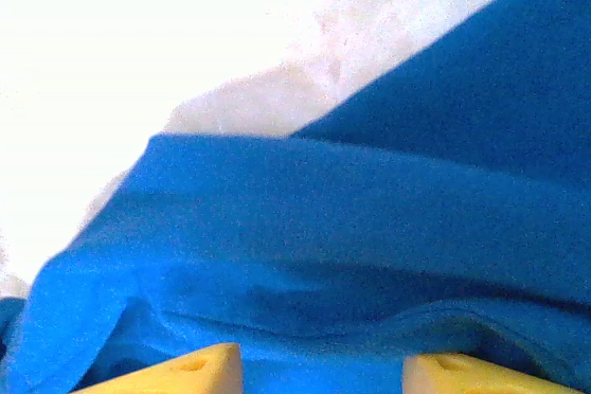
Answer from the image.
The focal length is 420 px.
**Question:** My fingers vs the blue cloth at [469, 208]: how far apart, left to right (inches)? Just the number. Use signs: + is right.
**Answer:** 1.3

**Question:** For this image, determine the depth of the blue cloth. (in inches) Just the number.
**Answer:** 3.7

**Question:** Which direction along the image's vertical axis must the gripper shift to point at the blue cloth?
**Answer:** up

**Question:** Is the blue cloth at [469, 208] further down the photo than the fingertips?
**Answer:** no

